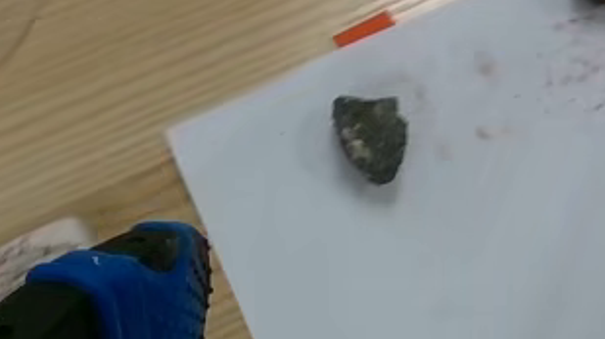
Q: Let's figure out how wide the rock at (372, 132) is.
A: It's about 20 millimeters across.
